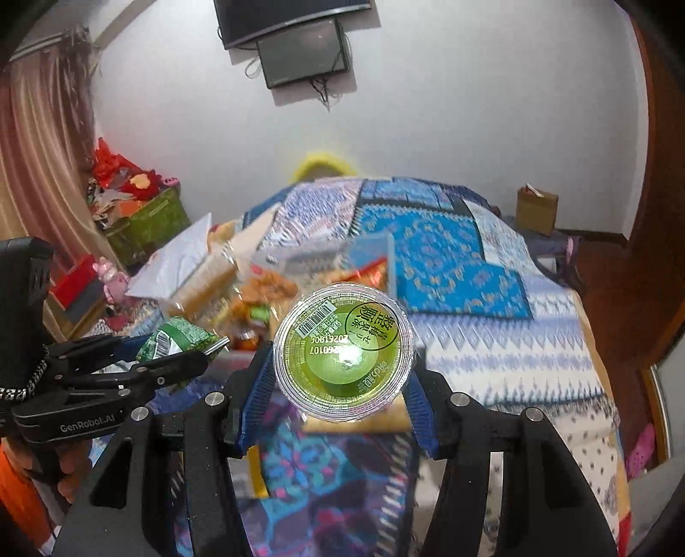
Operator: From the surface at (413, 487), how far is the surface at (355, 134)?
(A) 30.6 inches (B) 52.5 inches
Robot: (B)
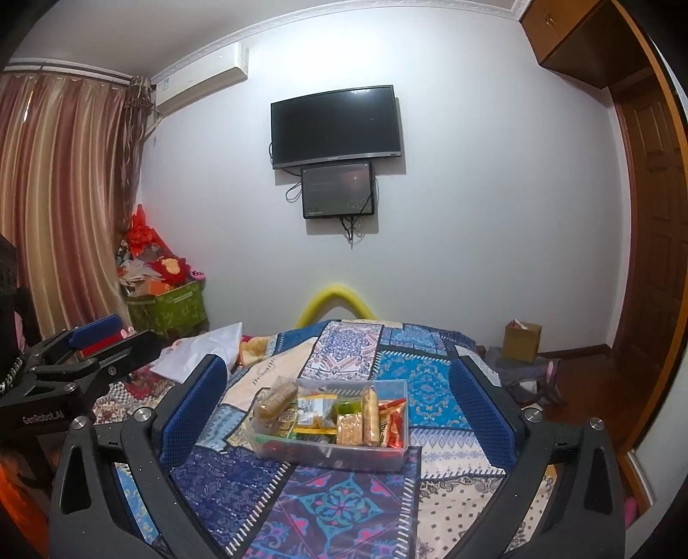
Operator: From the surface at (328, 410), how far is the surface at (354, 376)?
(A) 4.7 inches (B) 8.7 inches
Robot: (B)
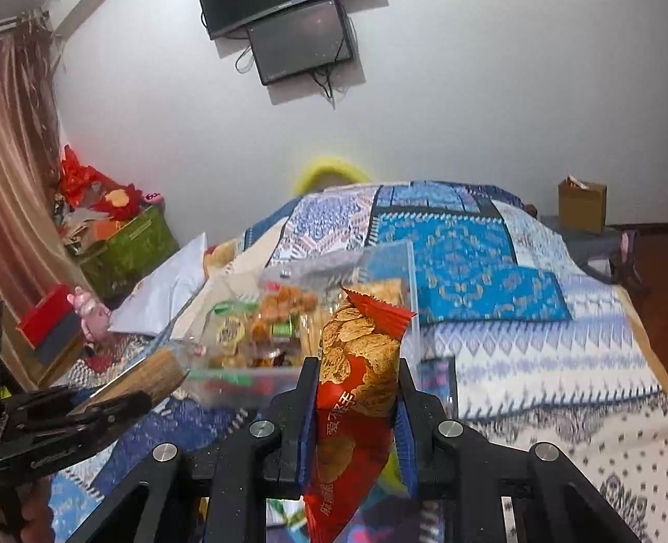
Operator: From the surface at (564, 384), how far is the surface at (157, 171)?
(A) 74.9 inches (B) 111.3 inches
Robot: (A)
